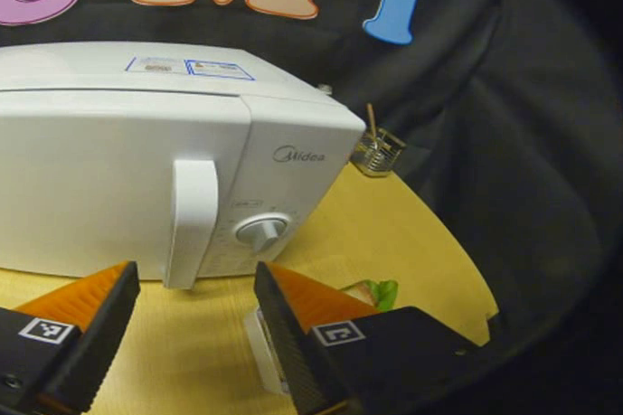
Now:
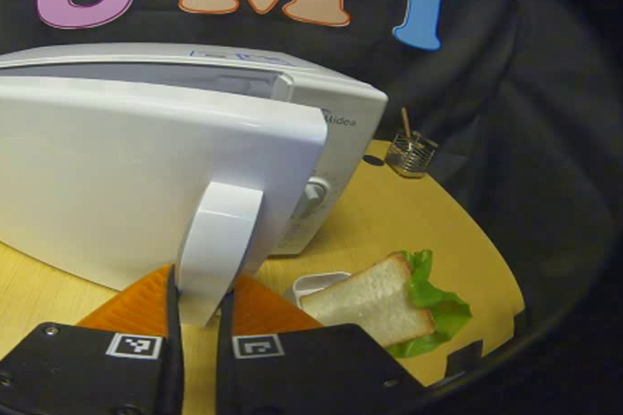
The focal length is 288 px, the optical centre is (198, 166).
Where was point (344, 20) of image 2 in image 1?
[311, 12]
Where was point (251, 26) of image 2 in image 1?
[210, 19]
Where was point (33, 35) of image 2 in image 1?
out of view
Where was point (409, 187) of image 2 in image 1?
[373, 188]
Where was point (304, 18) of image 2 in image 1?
[268, 10]
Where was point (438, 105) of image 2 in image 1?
[407, 102]
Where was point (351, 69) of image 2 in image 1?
[313, 64]
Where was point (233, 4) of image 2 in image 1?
out of view
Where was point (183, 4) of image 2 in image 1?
out of view
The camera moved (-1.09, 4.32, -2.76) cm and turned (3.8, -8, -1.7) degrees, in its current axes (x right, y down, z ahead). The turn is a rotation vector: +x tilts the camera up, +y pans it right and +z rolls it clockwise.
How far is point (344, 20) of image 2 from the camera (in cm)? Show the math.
Match in image 1: (311, 12)
Lens distortion: too large to triangulate
Estimated depth ≈ 48.2 cm
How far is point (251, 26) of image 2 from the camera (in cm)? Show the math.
Match in image 1: (210, 19)
Lens distortion: too large to triangulate
Estimated depth ≈ 53.5 cm
